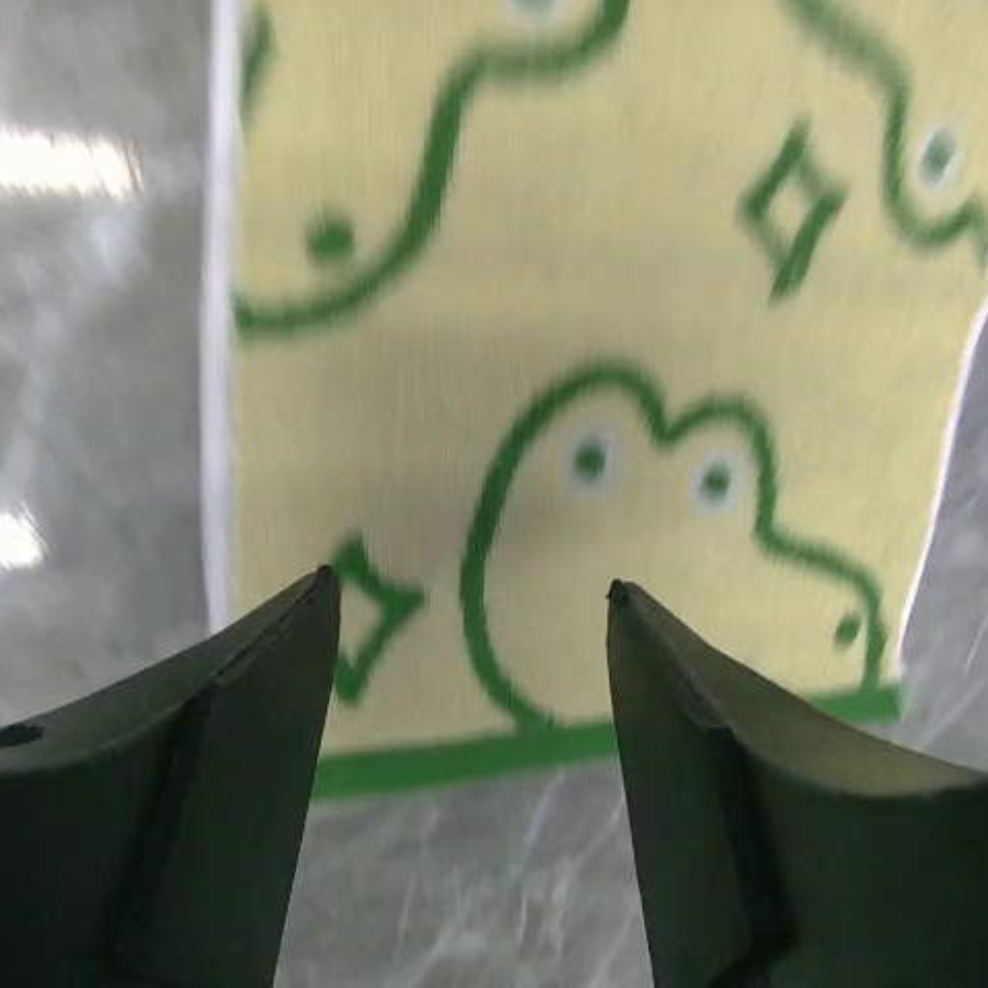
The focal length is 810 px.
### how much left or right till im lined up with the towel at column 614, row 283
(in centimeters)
Right by 3.5 cm

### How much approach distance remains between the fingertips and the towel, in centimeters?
10.9 cm

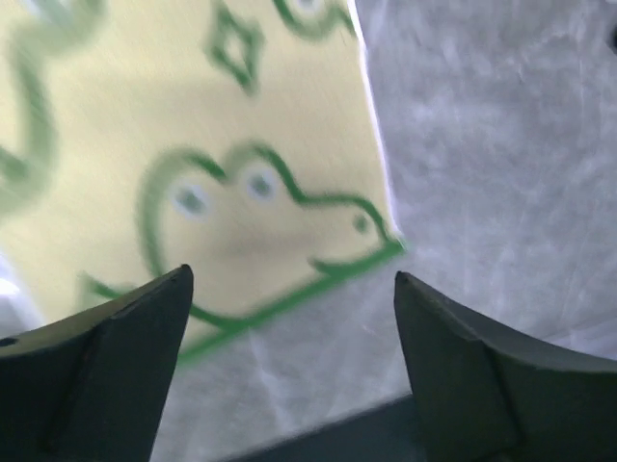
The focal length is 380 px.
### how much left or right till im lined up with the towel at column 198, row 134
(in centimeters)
Left by 6.1 cm

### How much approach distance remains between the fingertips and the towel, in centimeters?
10.8 cm

